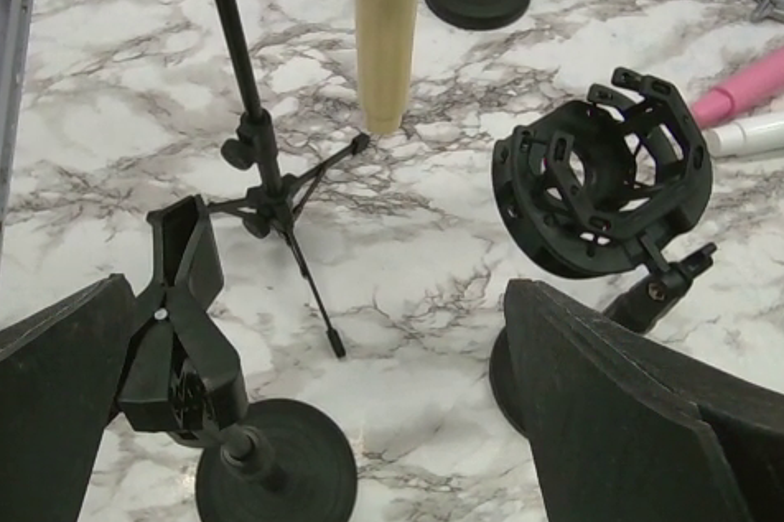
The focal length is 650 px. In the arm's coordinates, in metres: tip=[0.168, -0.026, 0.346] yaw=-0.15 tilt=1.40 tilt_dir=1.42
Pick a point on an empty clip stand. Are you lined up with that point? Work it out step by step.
Empty clip stand: at (190, 341)
Where the gripper would land if lowered vertically: (348, 487)
Offset right in the picture ≈ -0.041 m
Offset up in the picture ≈ 0.004 m
Picture right, in the arm's axes = (cos(yaw), sin(yaw)) = (cos(-0.15), sin(-0.15)) = (0.989, -0.149)
Picture up, in the arm's axes = (-sin(yaw), cos(yaw)) = (0.149, 0.989)
Move = offset right × picture right + offset up × picture up = -0.041 × (0.989, -0.149) + 0.004 × (0.149, 0.989) = (-0.040, 0.010) m
New position = tip + move = (0.168, -0.026) + (-0.040, 0.010) = (0.128, -0.016) m
Length of the move = √((-0.040)² + 0.010²) = 0.041 m
Lined up (within 0.02 m)? 0.041 ≥ 0.02, so no
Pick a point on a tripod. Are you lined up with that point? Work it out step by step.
Tripod: at (241, 60)
Where the gripper would land if lowered vertically: (348, 487)
Offset right in the picture ≈ -0.052 m
Offset up in the picture ≈ 0.186 m
Picture right, in the arm's axes = (cos(yaw), sin(yaw)) = (cos(-0.15), sin(-0.15)) = (0.989, -0.149)
Picture up, in the arm's axes = (-sin(yaw), cos(yaw)) = (0.149, 0.989)
Move = offset right × picture right + offset up × picture up = -0.052 × (0.989, -0.149) + 0.186 × (0.149, 0.989) = (-0.024, 0.192) m
New position = tip + move = (0.168, -0.026) + (-0.024, 0.192) = (0.144, 0.166) m
Length of the move = √((-0.024)² + 0.192²) = 0.193 m
Lined up (within 0.02 m)? 0.193 ≥ 0.02, so no
